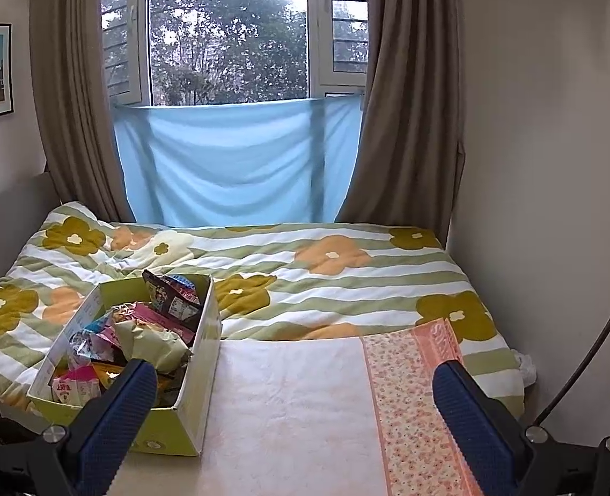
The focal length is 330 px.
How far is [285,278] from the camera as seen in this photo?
1.128 meters

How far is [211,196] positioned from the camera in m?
1.686

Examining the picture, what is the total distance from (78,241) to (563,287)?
5.968 feet

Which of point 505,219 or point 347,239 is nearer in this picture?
point 505,219

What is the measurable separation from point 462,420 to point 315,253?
1186 mm

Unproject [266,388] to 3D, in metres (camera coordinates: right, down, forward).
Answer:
(-0.062, 0.229, 0.499)

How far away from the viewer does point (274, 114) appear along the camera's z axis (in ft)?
5.085

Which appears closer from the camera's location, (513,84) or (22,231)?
(513,84)

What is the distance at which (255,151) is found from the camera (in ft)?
5.297

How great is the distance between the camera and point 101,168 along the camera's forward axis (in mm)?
1440

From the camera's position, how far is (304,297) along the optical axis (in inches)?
40.60

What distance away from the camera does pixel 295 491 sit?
33.7 cm

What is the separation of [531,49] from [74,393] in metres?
1.501

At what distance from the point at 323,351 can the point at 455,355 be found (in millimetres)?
240

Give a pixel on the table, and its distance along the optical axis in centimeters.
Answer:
(292,440), 41.1 centimeters

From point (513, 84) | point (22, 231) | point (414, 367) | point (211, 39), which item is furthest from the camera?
point (211, 39)

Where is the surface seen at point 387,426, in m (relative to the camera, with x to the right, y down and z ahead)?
(0.127, 0.265, 0.429)

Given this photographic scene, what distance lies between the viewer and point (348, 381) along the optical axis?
1.687 ft
